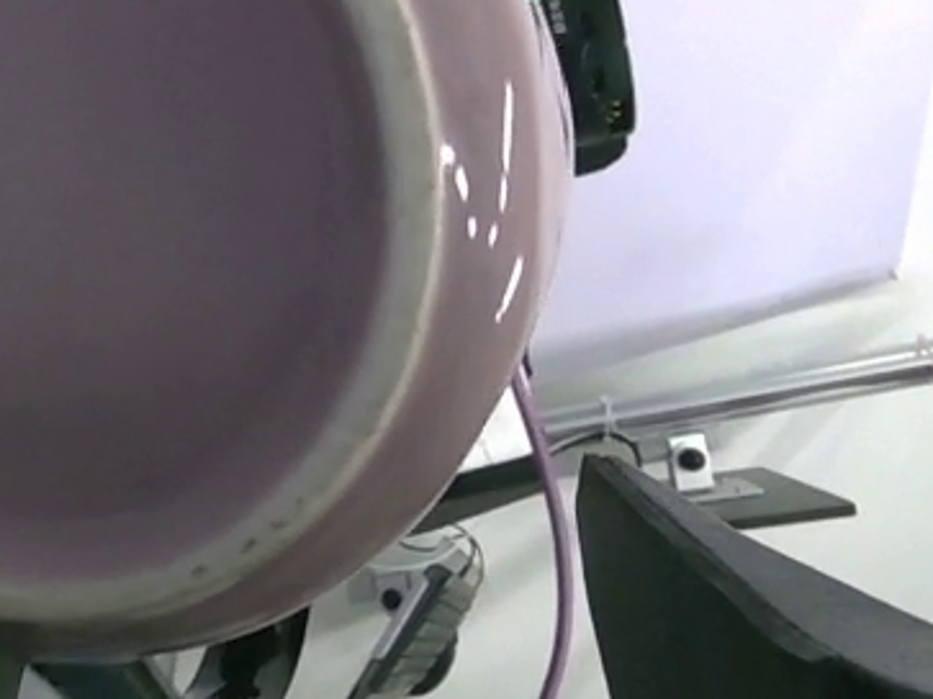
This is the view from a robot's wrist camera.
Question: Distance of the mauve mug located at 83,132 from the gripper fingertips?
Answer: ~0.084m.

